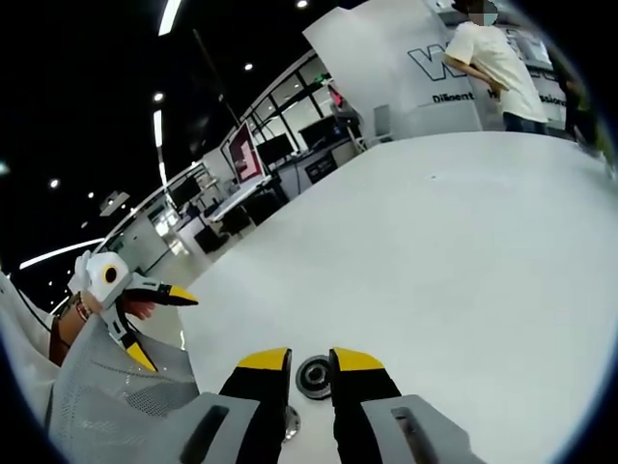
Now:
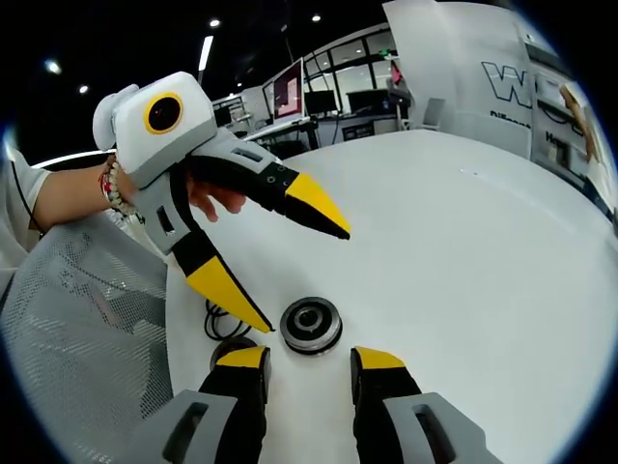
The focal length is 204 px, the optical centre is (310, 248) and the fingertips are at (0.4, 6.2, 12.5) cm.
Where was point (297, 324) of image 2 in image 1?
[308, 379]
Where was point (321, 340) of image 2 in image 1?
[327, 388]
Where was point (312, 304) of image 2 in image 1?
[317, 361]
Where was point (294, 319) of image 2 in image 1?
[305, 376]
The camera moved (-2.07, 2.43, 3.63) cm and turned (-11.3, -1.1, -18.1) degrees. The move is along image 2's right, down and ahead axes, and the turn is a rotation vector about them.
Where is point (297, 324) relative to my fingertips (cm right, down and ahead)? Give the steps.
Match in image 1: (308, 379)
Lens distortion: too large to triangulate
Estimated depth ≈ 13.1 cm
Right of the camera ≈ -0.9 cm
Down from the camera ≈ 5.1 cm
Offset = (right, down, depth) − fingertips = (-0.9, 5.1, 13.1) − (0.4, 6.2, 12.5) = (-1.3, -1.1, 0.6) cm
Between the fingers? maybe
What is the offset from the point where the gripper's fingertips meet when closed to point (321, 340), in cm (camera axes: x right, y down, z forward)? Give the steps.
Match in image 1: (327, 388)
Lens distortion: too large to triangulate
Estimated depth ≈ 12.1 cm
Right of the camera ≈ 0.7 cm
Down from the camera ≈ 5.9 cm
Offset = (right, down, depth) − fingertips = (0.7, 5.9, 12.1) − (0.4, 6.2, 12.5) = (0.3, -0.3, -0.4) cm
Between the fingers? yes
